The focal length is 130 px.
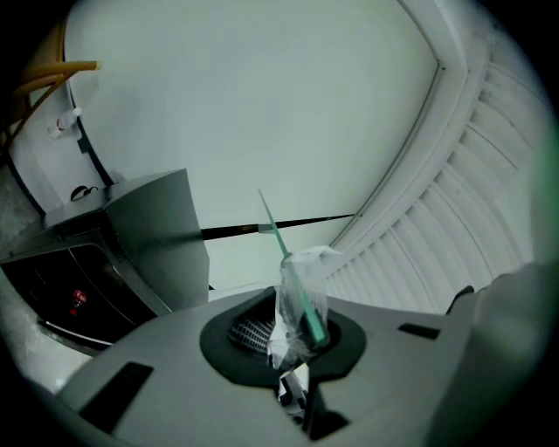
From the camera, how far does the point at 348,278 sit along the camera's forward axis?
2209 millimetres

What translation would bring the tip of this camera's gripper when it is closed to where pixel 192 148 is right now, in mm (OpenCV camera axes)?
(-412, -399, 387)

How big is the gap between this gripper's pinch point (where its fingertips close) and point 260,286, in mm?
2694

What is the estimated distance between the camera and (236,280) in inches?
81.66

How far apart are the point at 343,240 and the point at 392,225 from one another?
0.712m

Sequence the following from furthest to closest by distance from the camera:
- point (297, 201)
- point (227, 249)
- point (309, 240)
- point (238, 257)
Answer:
point (309, 240)
point (238, 257)
point (227, 249)
point (297, 201)

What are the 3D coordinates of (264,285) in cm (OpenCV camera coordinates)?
(-31.8, 124.8, 250.8)

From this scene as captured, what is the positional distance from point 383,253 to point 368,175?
117.7 cm

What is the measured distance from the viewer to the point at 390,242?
1.421 m

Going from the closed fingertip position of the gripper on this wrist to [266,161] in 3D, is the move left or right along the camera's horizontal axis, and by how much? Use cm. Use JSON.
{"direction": "left", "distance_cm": 8.0}

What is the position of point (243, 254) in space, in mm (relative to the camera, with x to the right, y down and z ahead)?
(-395, 336, 1369)

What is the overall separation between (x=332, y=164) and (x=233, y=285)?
2443 mm

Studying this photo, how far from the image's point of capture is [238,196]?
32.08 inches

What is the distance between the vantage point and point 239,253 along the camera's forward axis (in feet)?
4.366

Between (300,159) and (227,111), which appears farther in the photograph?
(300,159)

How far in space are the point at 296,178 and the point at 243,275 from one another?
170.8cm

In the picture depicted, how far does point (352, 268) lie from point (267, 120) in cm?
244.6

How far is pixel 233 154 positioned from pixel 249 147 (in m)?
0.086

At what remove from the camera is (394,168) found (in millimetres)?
982

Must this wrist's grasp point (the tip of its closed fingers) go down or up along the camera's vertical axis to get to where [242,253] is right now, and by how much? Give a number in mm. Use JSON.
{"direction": "down", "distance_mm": 266}

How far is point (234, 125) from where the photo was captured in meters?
0.487

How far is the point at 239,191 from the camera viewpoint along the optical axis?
78.8 centimetres

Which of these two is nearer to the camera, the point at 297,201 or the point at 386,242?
the point at 297,201

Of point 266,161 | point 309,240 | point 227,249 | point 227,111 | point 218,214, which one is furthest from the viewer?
point 309,240

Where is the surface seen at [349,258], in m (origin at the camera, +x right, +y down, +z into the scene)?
(1.211, 0.618, 2.096)

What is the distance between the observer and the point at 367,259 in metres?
1.803

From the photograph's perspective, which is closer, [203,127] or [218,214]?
[203,127]
